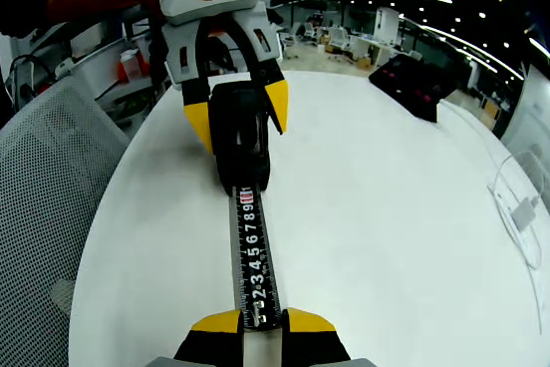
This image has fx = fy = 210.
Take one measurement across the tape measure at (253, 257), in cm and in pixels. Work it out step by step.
True size ≈ 2.5 cm
Opposite edges: (233, 261), (270, 255)
Size in pixels = √((270 − 233)² + (261 − 255)²) = 37 px
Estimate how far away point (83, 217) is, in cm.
18.2
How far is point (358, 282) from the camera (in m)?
0.138
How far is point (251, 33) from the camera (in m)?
0.135
